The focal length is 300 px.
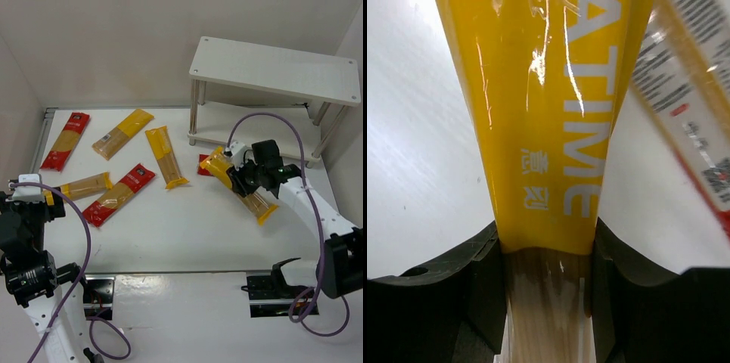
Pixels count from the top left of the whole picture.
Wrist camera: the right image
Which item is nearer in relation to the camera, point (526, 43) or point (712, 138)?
point (526, 43)

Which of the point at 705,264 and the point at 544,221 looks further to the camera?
the point at 705,264

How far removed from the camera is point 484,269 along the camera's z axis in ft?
0.283

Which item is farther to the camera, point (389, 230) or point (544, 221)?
point (389, 230)

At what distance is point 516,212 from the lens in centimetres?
9.7

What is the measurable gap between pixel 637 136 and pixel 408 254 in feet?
0.742

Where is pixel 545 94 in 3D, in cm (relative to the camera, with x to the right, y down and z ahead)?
(-0.1, -2.3, 7.9)

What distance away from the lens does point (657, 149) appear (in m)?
0.249

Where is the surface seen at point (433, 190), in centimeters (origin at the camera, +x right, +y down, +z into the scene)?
(-9.8, 0.7, 25.8)

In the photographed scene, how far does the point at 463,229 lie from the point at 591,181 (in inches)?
7.85

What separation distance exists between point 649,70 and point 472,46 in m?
0.177

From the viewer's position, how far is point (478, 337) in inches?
3.20

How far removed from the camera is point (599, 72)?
76mm

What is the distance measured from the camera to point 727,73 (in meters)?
0.213

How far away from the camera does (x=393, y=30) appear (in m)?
0.234

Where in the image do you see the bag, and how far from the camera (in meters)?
[541,114], 0.081 meters

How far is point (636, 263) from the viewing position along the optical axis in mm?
82

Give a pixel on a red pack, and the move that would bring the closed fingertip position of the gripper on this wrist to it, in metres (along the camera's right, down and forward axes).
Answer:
(726,144), offset (0.138, -0.047, 0.074)

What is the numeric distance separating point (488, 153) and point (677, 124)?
0.184 metres
